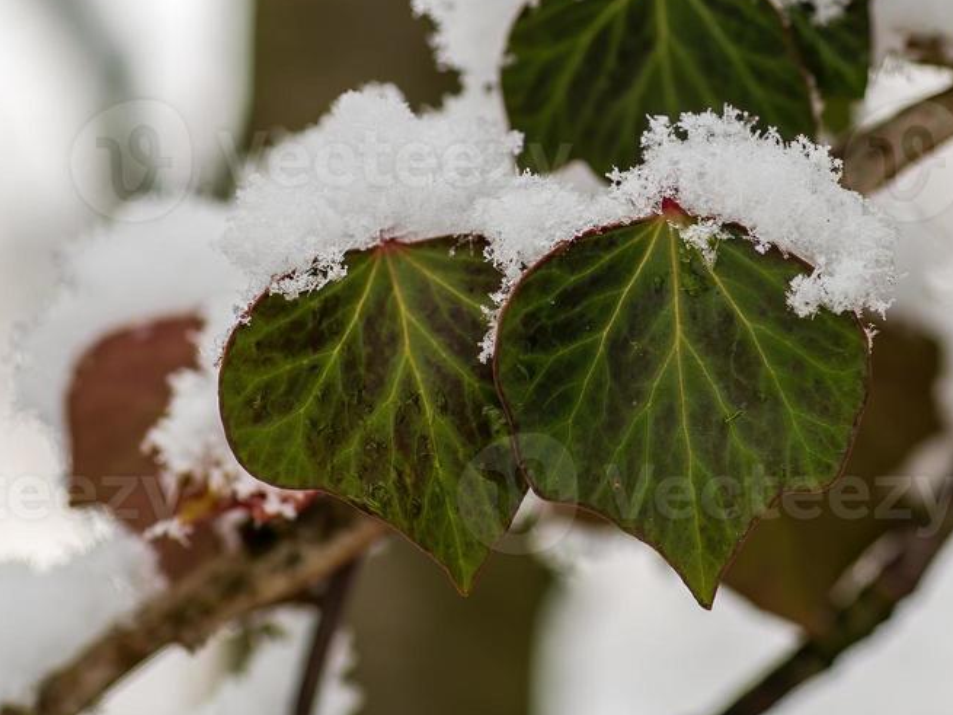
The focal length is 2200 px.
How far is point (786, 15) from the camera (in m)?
0.32
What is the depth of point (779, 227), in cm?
27.0
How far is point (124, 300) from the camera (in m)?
0.36
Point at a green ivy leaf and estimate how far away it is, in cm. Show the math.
Position in the image: (677, 386)
Edge pixels: (505, 309), (844, 459)
Size in pixels = sqrt((844 - 505)^2 + (459 - 309)^2) = 371 px
Actual size ≈ 4.5 cm
Depth = focal length * actual size / size in pixels = 2200 * 4.5 / 371 = 26.7 cm
